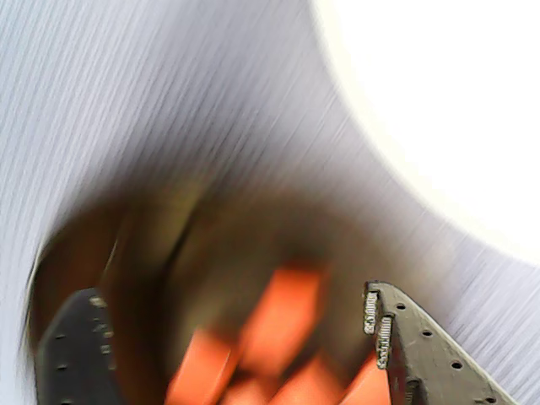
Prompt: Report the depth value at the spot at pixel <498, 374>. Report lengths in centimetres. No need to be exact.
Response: It's about 21 centimetres away.

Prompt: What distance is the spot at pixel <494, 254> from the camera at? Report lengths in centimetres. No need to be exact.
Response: It's roughly 20 centimetres from the lens.

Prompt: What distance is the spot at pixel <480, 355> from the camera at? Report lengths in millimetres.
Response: I'd estimate 212 millimetres.

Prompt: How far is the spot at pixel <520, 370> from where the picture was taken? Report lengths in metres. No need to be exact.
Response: 0.21 metres from the camera.

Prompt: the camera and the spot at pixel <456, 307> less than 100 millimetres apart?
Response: Nope

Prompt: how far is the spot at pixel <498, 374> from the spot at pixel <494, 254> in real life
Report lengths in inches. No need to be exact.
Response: Roughly 3 inches.

